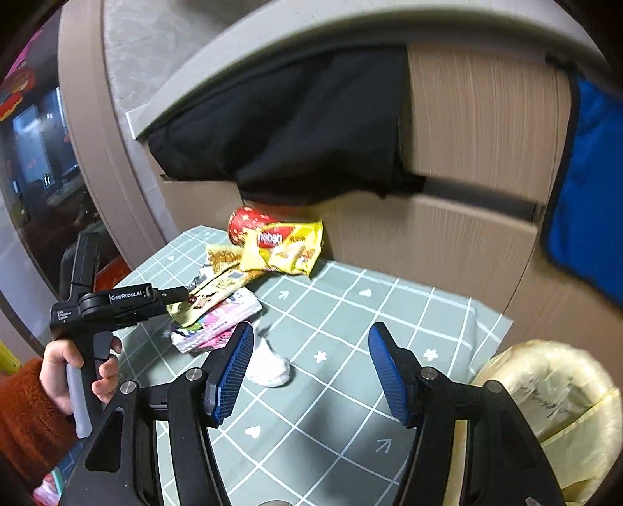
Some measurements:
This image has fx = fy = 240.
Prompt: Find a yellow packet and give the pixel.
Response: 288,249

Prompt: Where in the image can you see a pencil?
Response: I don't see a pencil.

Prompt: Give a pixel on a pale yellow wrapper, and its distance along the optical axis in cm.
Response: 218,288, 28.1 cm

Prompt: The spot at pixel 154,187 or the spot at pixel 324,132: which one is nearer the camera? Reply in plain English.
Response: the spot at pixel 324,132

Prompt: Is the spot at pixel 429,282 located more distant from the camera compared to the white crumpled tissue?
Response: yep

